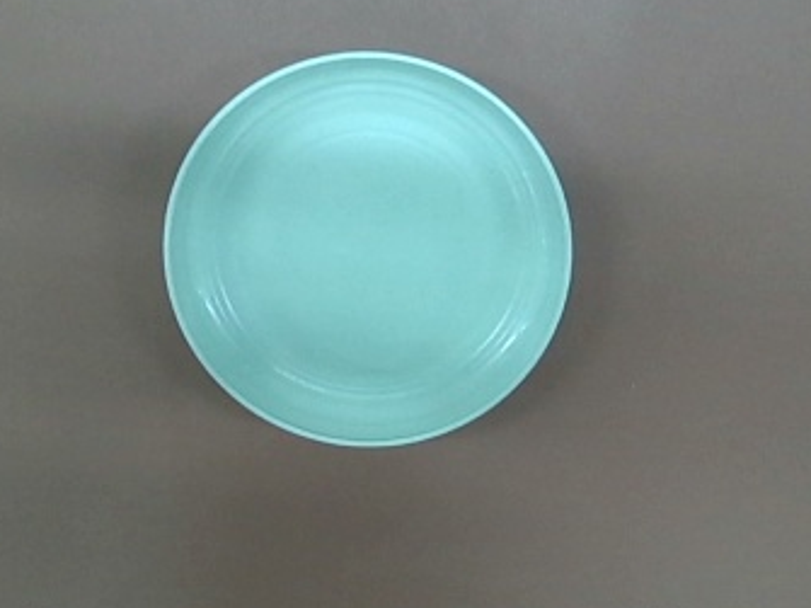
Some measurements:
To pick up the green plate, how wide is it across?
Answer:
19.5 cm.
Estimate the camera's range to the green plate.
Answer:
47.1 cm.
